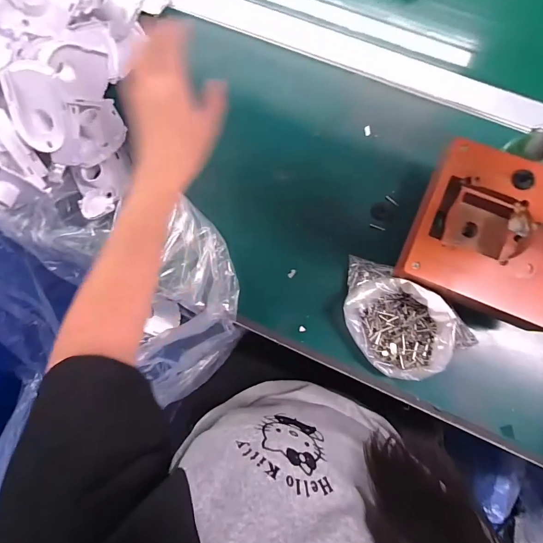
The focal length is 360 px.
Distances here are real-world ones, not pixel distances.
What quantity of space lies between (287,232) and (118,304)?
0.215 meters

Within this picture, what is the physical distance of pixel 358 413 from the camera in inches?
19.88

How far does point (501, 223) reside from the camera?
14.89 inches

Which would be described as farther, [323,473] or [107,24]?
[107,24]

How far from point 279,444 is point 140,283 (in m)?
0.207

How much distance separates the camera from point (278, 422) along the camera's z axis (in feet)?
1.067

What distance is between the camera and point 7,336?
0.682m

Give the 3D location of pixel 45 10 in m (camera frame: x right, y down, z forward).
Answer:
(-0.253, -0.291, 0.398)

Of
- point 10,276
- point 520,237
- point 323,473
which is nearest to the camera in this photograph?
point 323,473

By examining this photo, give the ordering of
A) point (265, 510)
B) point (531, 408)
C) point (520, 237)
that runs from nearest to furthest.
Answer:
point (265, 510) < point (520, 237) < point (531, 408)

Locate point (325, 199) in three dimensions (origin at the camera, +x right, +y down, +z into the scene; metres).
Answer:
(0.066, -0.089, 0.447)

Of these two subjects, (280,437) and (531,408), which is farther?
(531,408)

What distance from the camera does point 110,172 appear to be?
44.7 cm

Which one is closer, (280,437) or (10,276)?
(280,437)

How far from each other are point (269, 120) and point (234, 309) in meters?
0.231

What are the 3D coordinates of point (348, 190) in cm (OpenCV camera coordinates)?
(9.2, -9.8, 44.0)

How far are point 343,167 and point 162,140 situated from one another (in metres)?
0.214

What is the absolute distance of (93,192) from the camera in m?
0.447

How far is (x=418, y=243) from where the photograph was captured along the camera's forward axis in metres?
0.366

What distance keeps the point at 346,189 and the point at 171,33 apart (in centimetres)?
24.4

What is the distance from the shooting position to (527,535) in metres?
0.684

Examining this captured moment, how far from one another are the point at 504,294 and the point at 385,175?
179mm

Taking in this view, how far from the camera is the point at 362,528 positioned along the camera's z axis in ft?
0.847
